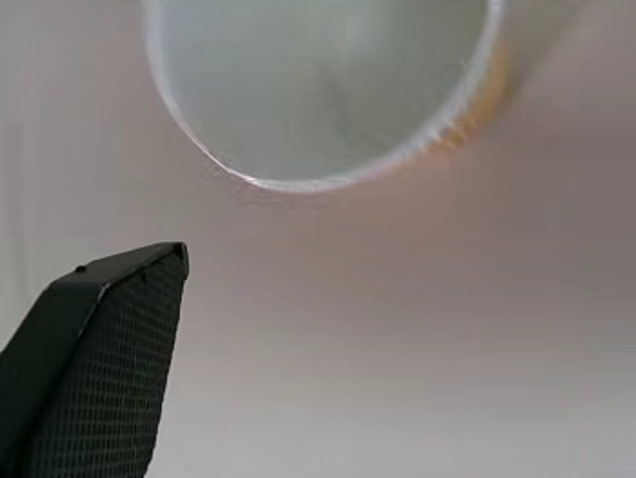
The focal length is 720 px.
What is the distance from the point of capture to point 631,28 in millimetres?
195

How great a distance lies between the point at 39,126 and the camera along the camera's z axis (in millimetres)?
288

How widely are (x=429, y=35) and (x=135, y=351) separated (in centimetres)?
16.2

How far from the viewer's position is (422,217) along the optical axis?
0.222 metres

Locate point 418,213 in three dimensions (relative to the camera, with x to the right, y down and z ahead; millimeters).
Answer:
(32, -8, 223)

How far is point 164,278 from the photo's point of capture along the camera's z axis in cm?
9.5

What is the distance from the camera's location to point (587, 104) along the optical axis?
202 millimetres

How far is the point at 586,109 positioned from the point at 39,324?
6.83 inches

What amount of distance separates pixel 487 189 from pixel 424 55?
0.046m

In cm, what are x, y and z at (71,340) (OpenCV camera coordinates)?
(-2.3, 1.0, 6.9)

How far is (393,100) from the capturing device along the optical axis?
22.2cm

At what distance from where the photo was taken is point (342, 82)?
0.228 m

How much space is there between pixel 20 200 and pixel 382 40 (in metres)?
0.166

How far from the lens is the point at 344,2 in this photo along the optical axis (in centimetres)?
21.2

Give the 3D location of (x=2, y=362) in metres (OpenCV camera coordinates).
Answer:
(-0.029, 0.011, 0.067)

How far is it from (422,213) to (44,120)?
0.525 feet

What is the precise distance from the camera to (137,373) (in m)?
0.084
